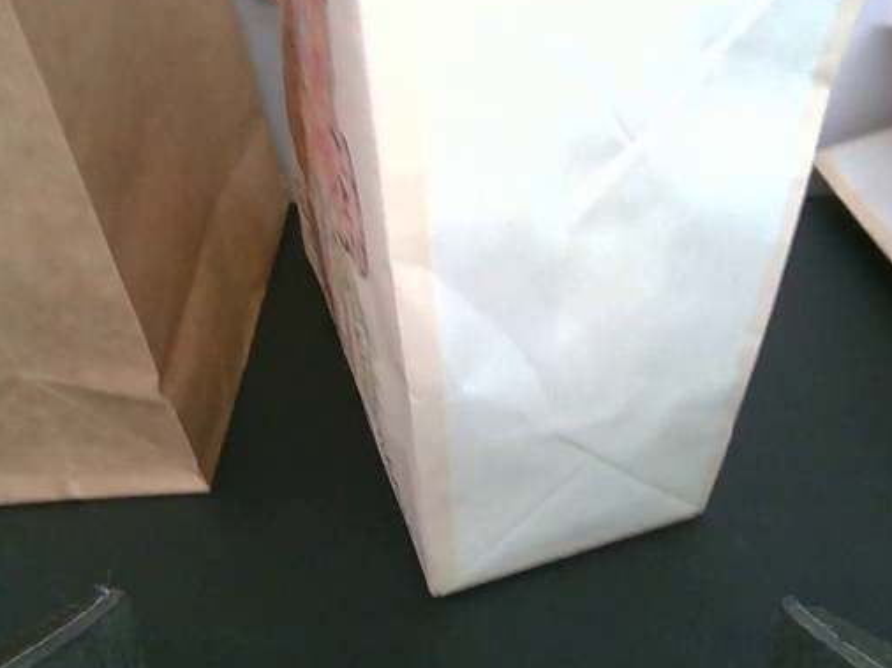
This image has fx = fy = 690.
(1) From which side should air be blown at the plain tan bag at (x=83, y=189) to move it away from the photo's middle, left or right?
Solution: right
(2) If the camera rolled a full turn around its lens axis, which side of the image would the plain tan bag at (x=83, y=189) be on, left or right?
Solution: left
